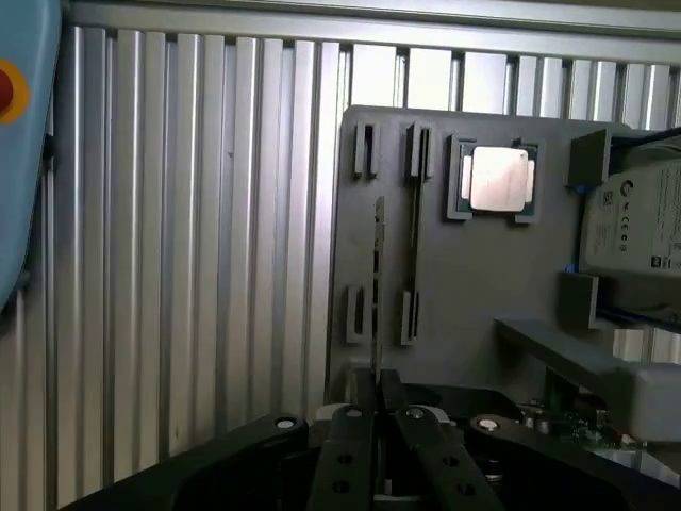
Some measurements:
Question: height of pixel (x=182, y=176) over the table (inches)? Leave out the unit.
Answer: 0.0

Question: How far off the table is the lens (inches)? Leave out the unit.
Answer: 11.8

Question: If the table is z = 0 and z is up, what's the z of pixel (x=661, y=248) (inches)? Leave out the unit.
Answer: 3.3

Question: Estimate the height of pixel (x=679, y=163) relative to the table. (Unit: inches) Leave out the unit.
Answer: 3.5

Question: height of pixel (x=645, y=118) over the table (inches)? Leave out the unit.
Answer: 0.0

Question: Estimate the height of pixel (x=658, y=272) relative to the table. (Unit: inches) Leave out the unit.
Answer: 3.3

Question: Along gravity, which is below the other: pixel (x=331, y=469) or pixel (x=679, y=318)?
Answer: pixel (x=679, y=318)

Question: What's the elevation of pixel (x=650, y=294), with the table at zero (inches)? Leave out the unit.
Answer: 3.1

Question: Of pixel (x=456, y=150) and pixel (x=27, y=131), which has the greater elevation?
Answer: pixel (x=27, y=131)

